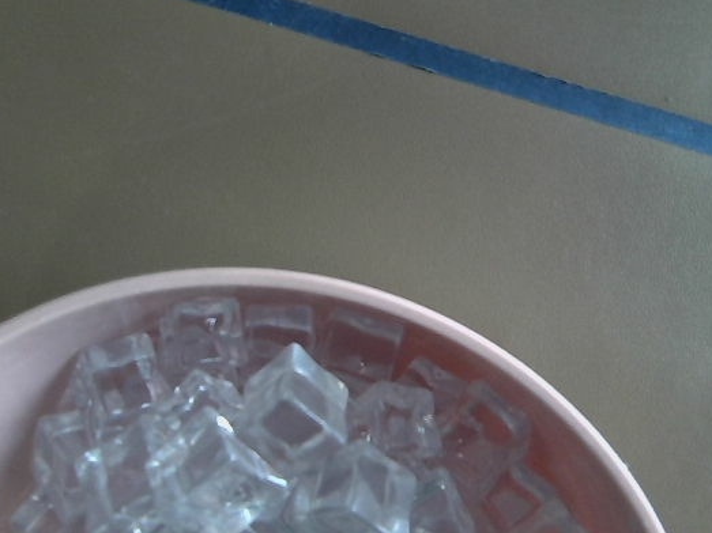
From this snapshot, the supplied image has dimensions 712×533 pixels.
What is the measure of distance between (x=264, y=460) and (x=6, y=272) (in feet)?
0.44

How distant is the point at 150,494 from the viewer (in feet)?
0.55

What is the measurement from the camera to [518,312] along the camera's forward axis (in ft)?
0.74

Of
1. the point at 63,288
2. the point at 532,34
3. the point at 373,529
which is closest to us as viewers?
the point at 373,529

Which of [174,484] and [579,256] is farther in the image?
[579,256]

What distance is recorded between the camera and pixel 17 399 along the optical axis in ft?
0.57

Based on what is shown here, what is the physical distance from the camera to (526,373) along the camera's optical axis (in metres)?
0.13

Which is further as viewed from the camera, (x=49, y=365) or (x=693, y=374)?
(x=693, y=374)

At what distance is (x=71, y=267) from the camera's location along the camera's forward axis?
0.758 ft

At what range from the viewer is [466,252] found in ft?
0.73

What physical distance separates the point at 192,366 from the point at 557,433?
97 mm

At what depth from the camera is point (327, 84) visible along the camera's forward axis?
218mm

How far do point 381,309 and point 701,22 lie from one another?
0.17 m

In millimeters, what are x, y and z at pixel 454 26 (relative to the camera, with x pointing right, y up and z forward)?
(34, 83, 213)

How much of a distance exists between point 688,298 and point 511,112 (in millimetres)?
92

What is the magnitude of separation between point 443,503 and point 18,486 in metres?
0.13

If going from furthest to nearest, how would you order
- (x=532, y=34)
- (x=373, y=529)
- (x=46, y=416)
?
(x=532, y=34)
(x=46, y=416)
(x=373, y=529)

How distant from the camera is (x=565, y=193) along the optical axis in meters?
0.22

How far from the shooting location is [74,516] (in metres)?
0.18

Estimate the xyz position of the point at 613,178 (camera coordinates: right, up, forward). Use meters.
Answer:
(0.090, 0.031, 0.217)

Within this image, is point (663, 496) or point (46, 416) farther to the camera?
point (663, 496)

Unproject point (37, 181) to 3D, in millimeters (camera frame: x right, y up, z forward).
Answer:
(-113, 30, 228)

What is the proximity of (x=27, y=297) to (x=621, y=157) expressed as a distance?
0.22 m
